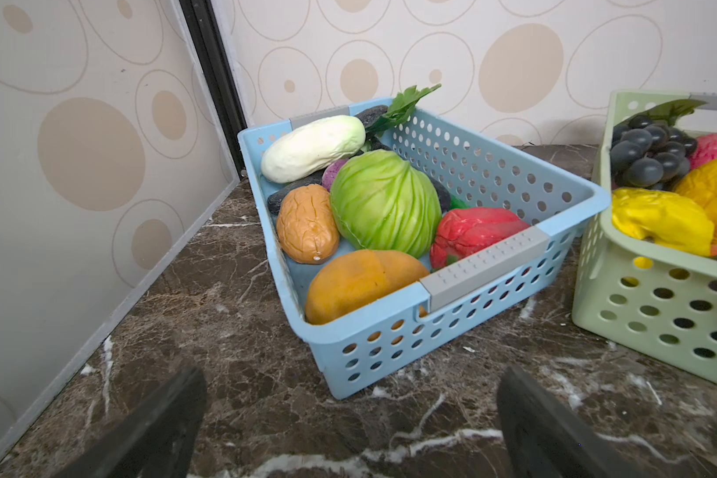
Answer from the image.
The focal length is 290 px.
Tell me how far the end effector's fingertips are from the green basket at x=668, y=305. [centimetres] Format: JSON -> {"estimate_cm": 19.0}
